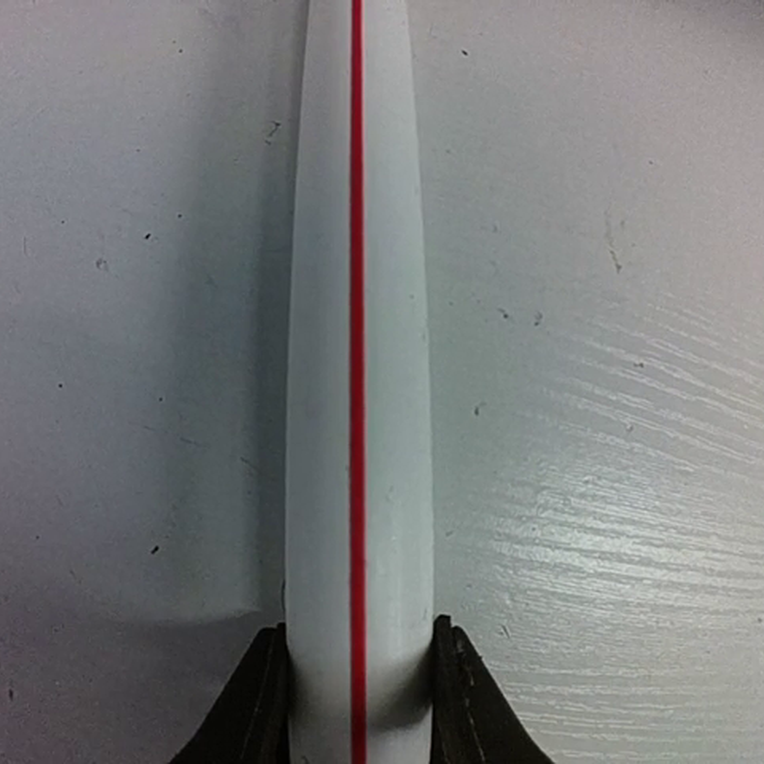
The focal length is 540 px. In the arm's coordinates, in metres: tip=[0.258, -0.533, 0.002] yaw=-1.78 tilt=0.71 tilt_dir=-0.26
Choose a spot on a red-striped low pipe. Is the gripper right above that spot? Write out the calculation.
Red-striped low pipe: at (360, 473)
Where the gripper would land: (368, 644)
Gap right in the picture ≈ -0.002 m
Gap up in the picture ≈ 0.033 m
Picture right, in the arm's axes = (cos(yaw), sin(yaw)) = (cos(-1.78), sin(-1.78)) = (-0.208, -0.978)
Picture up, in the arm's axes = (-sin(yaw), cos(yaw)) = (0.978, -0.208)
Move = gap right * picture right + gap up * picture up = -0.002 * (-0.208, -0.978) + 0.033 * (0.978, -0.208) = (0.033, -0.005) m
Target = tip + move = (0.258, -0.533) + (0.033, -0.005) = (0.291, -0.538) m
Length of the move = sqrt(0.033^2 + (-0.005)^2) = 0.033 m
Lined up (within 0.02 m)? 0.033 >= 0.02, so no
